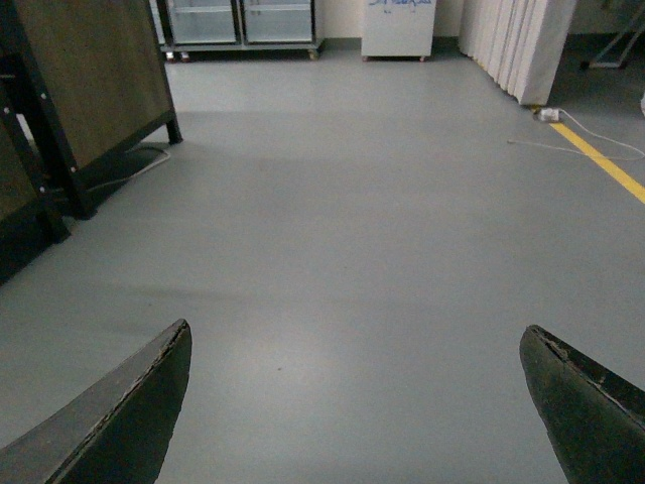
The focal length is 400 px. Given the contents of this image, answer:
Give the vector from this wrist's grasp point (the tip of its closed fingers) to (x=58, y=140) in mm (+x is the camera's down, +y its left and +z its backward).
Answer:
(-317, 740, -1003)

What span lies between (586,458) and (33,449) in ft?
0.32

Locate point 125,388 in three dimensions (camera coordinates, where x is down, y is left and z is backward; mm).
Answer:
(26, 36, -73)

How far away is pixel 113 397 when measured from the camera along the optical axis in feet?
0.23

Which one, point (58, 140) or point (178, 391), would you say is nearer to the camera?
point (178, 391)

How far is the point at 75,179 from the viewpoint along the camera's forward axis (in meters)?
1.17

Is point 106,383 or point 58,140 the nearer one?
point 106,383

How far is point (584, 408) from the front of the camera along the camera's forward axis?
3.09 inches

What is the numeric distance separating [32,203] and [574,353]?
1.26m

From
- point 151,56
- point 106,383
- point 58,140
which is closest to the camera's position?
point 106,383

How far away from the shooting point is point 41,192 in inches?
41.73

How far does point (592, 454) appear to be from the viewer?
0.08 m

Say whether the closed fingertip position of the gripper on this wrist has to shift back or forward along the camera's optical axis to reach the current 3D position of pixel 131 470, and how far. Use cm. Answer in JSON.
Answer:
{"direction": "back", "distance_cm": 2.6}

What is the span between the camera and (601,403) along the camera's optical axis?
0.07m

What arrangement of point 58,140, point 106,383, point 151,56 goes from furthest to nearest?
1. point 151,56
2. point 58,140
3. point 106,383

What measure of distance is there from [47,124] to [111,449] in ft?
4.19

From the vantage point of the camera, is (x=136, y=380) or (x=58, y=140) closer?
(x=136, y=380)

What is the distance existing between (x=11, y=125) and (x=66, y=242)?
314 millimetres

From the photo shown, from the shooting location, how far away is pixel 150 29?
1541 millimetres

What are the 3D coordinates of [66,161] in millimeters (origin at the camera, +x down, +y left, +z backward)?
(-242, 732, -1134)

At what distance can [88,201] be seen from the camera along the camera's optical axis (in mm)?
1222

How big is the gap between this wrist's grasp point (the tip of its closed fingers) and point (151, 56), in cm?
177.7

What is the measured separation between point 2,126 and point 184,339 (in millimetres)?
1169

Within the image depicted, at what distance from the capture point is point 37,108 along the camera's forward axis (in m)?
1.05

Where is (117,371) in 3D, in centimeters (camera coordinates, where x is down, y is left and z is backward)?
(2.4, 4.0, -7.7)
